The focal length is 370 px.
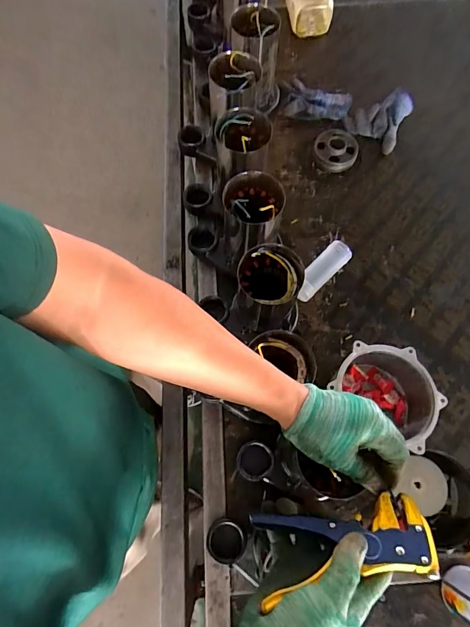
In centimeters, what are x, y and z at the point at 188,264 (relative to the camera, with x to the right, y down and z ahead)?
(-8.6, -9.1, 69.1)

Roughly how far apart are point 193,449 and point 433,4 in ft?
4.916

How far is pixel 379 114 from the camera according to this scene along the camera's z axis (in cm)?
78.9

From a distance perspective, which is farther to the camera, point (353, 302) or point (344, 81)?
point (344, 81)

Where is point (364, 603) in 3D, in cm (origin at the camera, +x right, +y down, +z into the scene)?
(11.2, 25.1, 32.1)

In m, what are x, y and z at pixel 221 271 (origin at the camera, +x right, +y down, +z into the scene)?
(-0.025, -0.077, 0.679)

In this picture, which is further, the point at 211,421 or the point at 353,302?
the point at 353,302

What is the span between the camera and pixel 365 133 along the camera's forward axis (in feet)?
2.621

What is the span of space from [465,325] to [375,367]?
0.190 metres

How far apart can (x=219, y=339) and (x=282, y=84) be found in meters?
0.674

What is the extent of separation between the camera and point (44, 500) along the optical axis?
28.6 centimetres

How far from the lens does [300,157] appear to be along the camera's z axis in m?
0.772

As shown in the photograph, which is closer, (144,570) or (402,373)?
(402,373)

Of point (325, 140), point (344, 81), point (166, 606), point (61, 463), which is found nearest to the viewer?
point (61, 463)

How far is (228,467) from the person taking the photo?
0.579 metres

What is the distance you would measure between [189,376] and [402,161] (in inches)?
27.83

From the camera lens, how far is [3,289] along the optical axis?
0.262 meters

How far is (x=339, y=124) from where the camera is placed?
804mm

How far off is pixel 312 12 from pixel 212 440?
3.205 ft

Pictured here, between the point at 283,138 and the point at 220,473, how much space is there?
2.189 feet

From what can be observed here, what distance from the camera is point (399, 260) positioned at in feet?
2.323

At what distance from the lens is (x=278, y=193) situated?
577 millimetres

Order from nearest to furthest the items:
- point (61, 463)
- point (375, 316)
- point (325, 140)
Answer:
1. point (61, 463)
2. point (375, 316)
3. point (325, 140)
